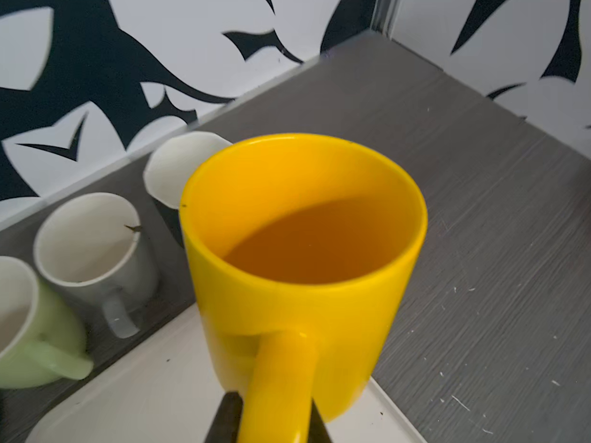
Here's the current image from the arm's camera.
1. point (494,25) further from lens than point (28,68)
yes
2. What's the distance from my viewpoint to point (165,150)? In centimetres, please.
approx. 28.2cm
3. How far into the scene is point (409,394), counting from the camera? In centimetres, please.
approx. 30.0cm
